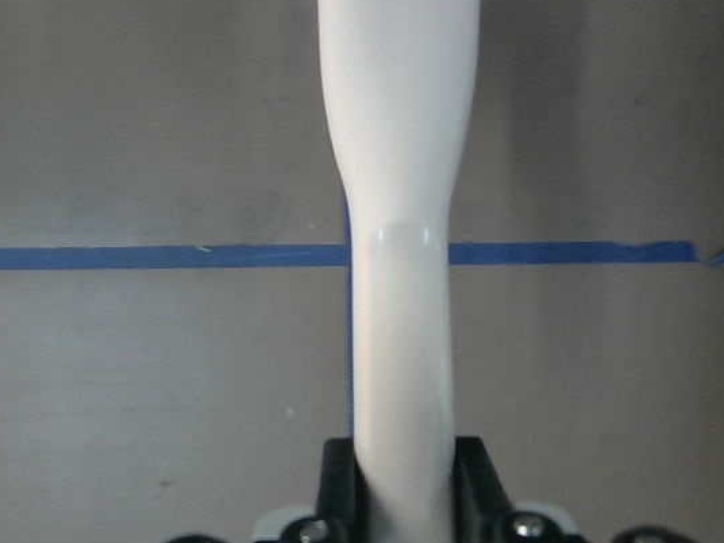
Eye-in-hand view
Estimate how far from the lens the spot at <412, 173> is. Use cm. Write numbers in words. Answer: fourteen centimetres
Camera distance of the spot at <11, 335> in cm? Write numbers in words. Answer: twenty-nine centimetres
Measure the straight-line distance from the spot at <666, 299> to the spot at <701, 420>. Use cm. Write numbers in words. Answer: six centimetres
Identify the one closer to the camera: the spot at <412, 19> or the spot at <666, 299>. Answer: the spot at <412, 19>
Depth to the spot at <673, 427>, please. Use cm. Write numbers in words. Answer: thirty centimetres
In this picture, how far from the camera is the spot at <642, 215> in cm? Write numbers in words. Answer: twenty-eight centimetres
